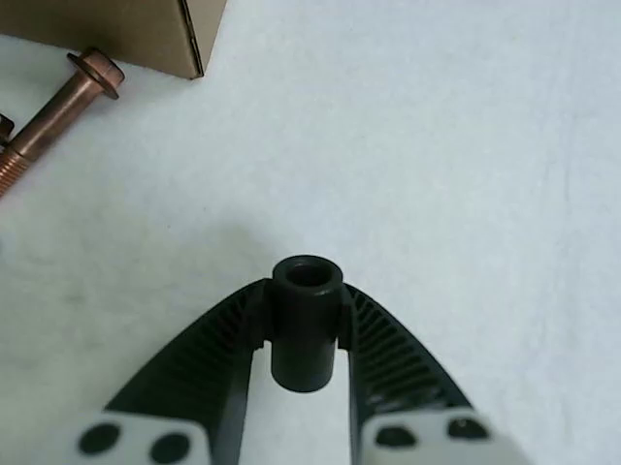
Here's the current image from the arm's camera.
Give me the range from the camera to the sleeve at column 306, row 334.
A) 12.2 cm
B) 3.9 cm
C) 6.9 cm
A
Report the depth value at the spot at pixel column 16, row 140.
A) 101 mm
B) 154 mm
B
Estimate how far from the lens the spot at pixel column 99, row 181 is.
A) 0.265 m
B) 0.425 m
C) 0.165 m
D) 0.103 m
C
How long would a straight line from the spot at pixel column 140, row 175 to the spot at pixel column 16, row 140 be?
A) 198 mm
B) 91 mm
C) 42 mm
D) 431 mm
C
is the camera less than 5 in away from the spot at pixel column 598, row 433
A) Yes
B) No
B
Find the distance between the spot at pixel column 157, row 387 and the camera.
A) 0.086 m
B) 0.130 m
A
